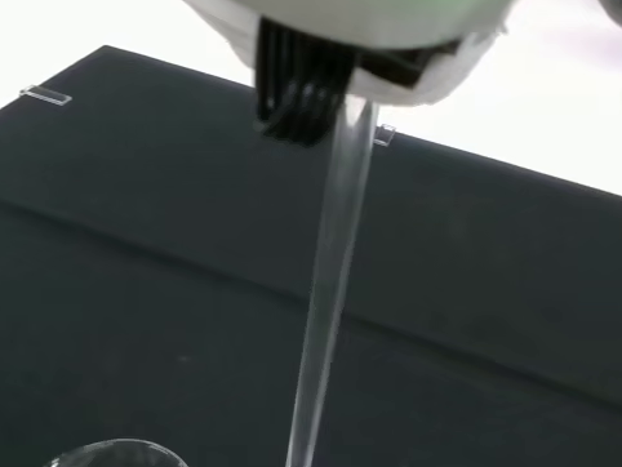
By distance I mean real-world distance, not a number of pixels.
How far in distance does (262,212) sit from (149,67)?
30.1 cm

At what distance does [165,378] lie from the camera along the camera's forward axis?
1.734 feet

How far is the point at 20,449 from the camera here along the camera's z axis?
466mm

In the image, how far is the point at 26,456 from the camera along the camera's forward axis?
46.3 cm

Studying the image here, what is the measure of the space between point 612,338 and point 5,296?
47.1 centimetres

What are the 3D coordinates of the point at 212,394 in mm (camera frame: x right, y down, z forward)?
(-66, 107, 523)

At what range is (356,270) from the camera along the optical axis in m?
0.663

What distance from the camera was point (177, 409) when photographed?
0.508m

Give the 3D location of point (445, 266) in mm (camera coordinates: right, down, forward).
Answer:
(118, 29, 687)

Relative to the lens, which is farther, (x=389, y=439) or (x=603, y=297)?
(x=603, y=297)

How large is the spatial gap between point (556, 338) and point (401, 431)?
7.10 inches

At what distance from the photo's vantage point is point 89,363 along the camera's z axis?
1.738ft

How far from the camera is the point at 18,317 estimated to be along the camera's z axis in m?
0.553

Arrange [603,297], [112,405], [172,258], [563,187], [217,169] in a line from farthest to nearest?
[563,187]
[217,169]
[603,297]
[172,258]
[112,405]

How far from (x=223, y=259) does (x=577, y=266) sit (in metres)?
0.325

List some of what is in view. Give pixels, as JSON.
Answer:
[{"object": "rod", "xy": [324, 323]}]

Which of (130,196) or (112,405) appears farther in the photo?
(130,196)

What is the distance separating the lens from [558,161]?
1.916 meters
